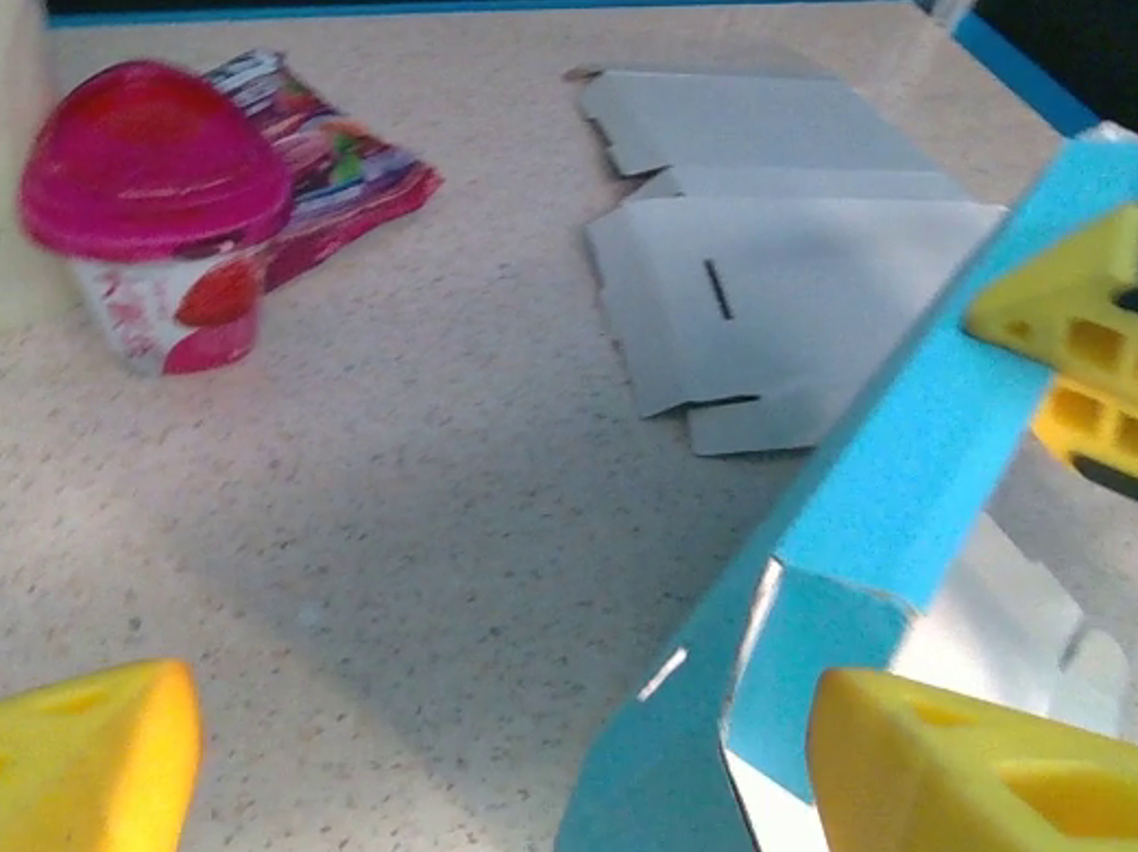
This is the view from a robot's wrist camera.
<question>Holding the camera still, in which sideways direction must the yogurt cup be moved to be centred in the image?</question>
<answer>right</answer>
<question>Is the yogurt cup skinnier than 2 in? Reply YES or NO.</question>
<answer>NO</answer>
